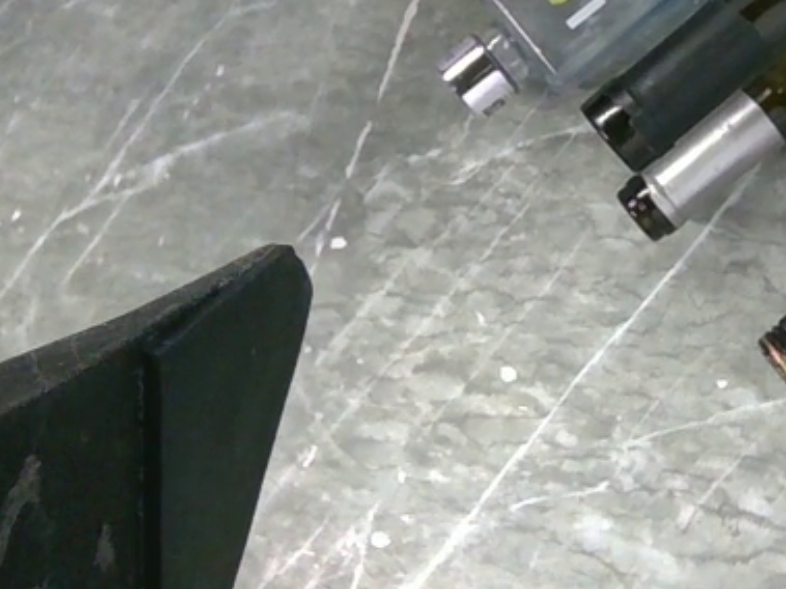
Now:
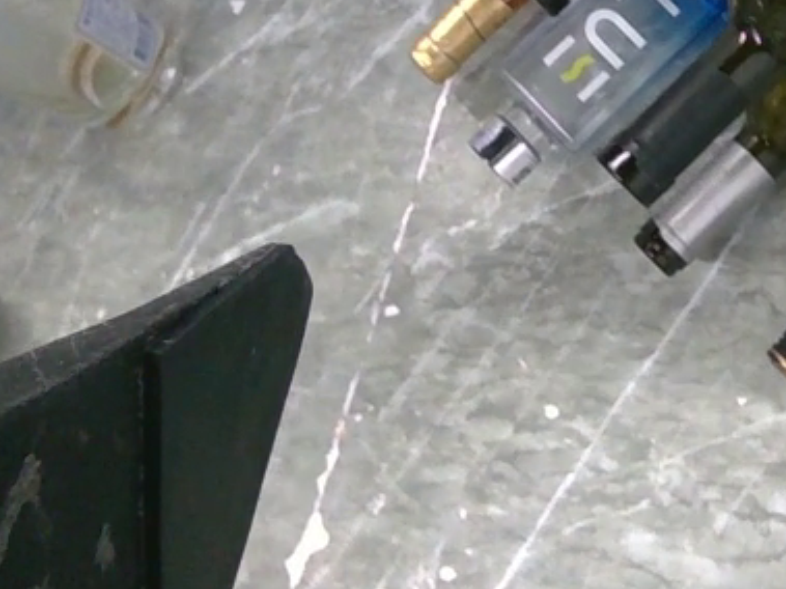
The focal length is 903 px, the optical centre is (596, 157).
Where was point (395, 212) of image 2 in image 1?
[350, 131]
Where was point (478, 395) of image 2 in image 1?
[427, 347]
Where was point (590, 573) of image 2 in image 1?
[536, 555]
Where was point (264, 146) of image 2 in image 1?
[208, 42]
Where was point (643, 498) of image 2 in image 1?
[602, 480]
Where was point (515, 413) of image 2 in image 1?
[467, 372]
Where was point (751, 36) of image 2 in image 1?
out of view
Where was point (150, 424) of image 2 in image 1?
on the gripper
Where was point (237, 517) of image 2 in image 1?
on the gripper
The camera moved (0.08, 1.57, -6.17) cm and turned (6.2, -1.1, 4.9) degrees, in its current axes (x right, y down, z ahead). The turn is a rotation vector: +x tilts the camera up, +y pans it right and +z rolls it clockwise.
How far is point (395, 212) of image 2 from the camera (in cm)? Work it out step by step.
In image 1: (350, 131)
Lens distortion: small
Without the rotation = (350, 131) rotated by (-6.2, 1.1, -4.9) degrees = (370, 249)
Parallax in y = 249 - 212 = 37 px
Pixels from centre = 249 - 157 = 92 px
Depth = (focal length · move down - pixels from centre · move ahead) / parallax = (903 · 1.57 - 92 · (-6.17)) / 37 = (1417.71 - (-567.64)) / 37 = 1985.35 / 37 = 53.7 cm
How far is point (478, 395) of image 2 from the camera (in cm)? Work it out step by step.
In image 1: (427, 347)
Lens distortion: small
Without the rotation = (427, 347) rotated by (-6.2, 1.1, -4.9) degrees = (462, 464)
Parallax in y = 464 - 395 = 69 px
Pixels from centre = 464 - 157 = 307 px
Depth = (focal length · move down - pixels from centre · move ahead) / parallax = (903 · 1.57 - 307 · (-6.17)) / 69 = (1417.71 - (-1894.19)) / 69 = 3311.9 / 69 = 48.0 cm
